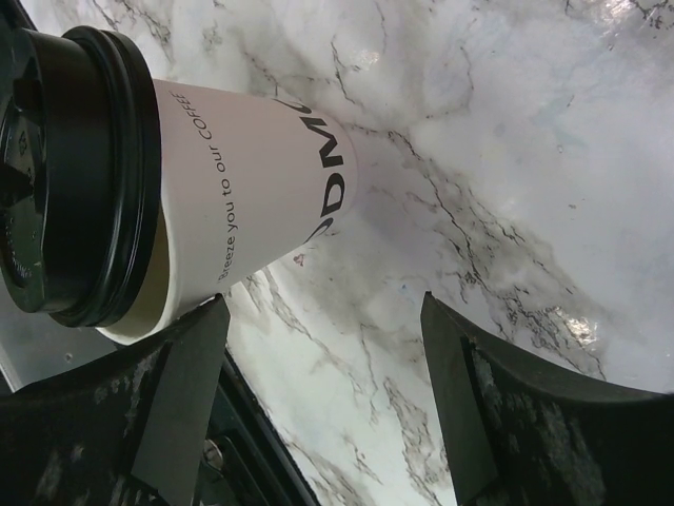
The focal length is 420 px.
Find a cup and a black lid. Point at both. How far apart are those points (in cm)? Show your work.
Cup: at (151, 192), depth ~ 10.0 cm
Black lid: at (80, 141), depth ~ 9.3 cm
Difference in the image plane ~ 1.7 cm
Depth difference = 10.0 - 9.3 = 0.7 cm
Total distance = sqrt(difference in the image plane**2 + depth difference**2) = sqrt(1.7**2 + 0.7**2) = 1.8 cm
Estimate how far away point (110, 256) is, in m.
0.099
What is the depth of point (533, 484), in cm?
6.8
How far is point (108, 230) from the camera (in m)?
0.099
